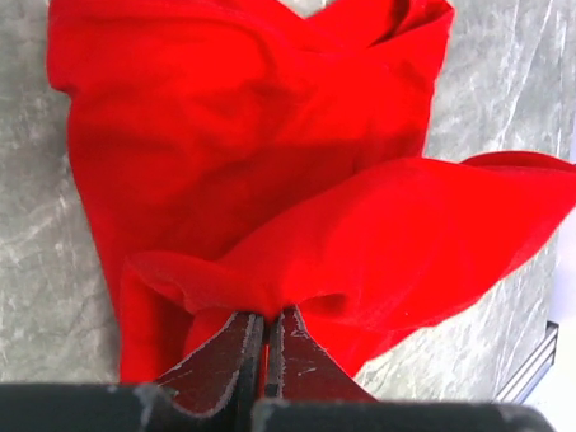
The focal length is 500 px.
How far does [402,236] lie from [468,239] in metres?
0.036

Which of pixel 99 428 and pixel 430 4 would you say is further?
pixel 430 4

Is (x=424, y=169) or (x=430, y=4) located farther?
(x=430, y=4)

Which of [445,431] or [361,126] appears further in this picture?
[361,126]

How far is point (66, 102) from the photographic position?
0.622 ft

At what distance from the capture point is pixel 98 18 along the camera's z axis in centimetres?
18.0

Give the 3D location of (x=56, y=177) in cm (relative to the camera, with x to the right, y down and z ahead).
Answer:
(-8.9, -1.5, 19.3)

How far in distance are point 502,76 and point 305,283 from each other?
352mm

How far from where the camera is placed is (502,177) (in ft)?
0.705

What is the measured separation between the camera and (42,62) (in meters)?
0.181

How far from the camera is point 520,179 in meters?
0.217

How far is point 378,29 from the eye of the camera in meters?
0.278

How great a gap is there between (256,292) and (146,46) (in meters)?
0.113

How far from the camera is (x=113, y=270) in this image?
0.210 meters

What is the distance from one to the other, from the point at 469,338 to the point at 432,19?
33.2 centimetres

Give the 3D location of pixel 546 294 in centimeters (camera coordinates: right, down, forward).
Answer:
(33.6, 10.2, 63.5)

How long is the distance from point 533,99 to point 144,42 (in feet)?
1.311

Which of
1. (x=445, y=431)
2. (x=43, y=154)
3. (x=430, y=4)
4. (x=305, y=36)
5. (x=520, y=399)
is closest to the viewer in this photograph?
(x=445, y=431)

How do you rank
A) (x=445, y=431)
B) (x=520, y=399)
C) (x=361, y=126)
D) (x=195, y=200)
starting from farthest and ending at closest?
(x=520, y=399), (x=361, y=126), (x=195, y=200), (x=445, y=431)

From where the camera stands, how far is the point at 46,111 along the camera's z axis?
18.5 centimetres

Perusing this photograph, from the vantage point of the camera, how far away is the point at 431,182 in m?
0.199

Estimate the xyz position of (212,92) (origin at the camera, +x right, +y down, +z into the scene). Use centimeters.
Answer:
(-3.2, -5.3, 21.7)

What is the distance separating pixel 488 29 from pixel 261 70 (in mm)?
239
